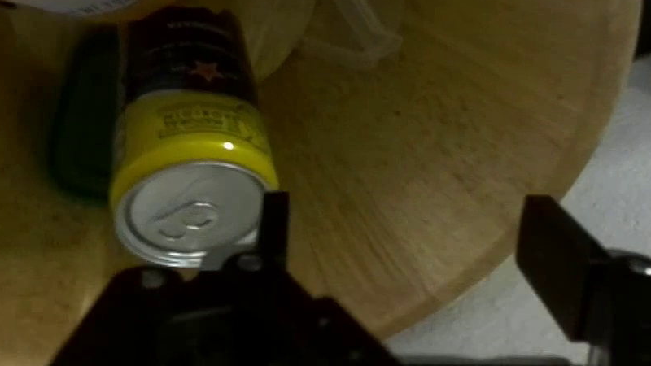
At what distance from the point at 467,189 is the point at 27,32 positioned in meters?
0.223

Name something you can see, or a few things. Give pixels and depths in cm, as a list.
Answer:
- can (195, 126): 19.1 cm

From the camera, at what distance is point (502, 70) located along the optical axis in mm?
232

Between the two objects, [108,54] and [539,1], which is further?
[108,54]

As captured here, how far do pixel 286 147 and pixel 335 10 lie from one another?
8.4 cm

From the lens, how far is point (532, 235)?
0.534 feet

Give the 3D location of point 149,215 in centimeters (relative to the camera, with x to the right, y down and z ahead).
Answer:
(-5.8, 1.1, 19.5)

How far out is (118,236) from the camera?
19.7cm

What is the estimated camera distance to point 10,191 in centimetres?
28.2

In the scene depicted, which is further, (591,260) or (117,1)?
(117,1)

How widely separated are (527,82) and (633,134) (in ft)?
0.776

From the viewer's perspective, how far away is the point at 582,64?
19.9 cm

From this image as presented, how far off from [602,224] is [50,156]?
349 millimetres

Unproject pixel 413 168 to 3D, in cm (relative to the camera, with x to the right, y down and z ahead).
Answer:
(4.0, -0.7, 27.8)

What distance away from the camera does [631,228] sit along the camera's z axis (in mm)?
413

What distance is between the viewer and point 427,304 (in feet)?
0.888

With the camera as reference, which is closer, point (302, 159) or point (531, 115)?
point (531, 115)

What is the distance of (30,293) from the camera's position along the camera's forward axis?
27.9 centimetres
